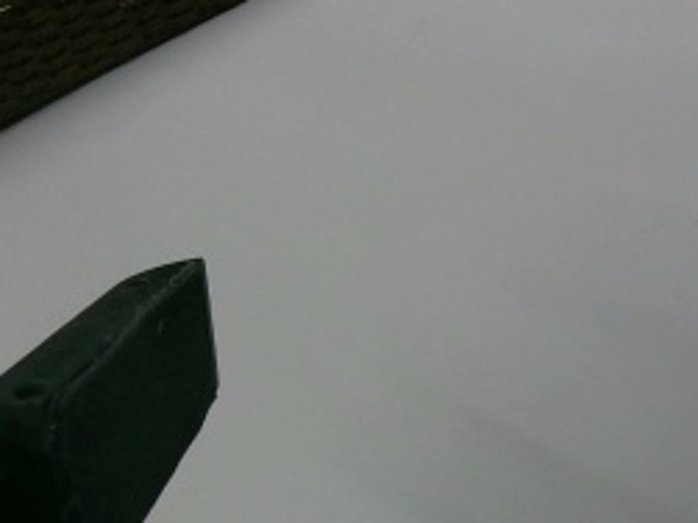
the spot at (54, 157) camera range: 38.7 cm
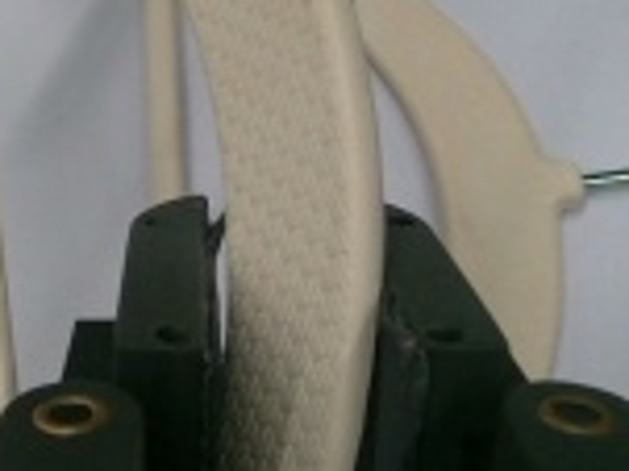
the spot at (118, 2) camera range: 19.2 cm
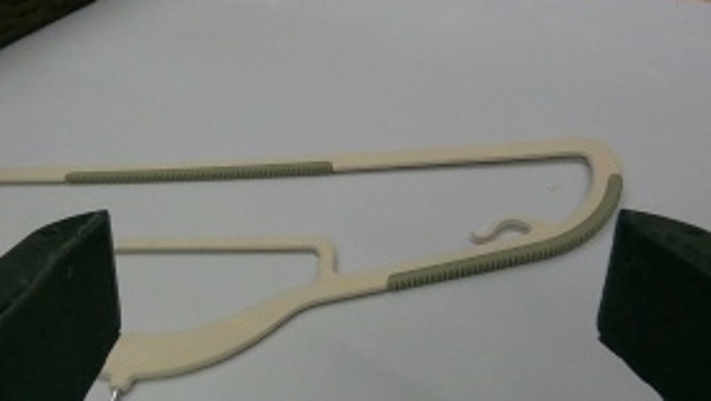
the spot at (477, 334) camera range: 20.5 cm
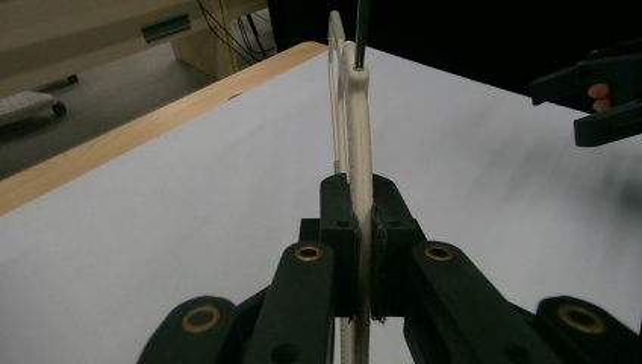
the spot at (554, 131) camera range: 40.9 cm
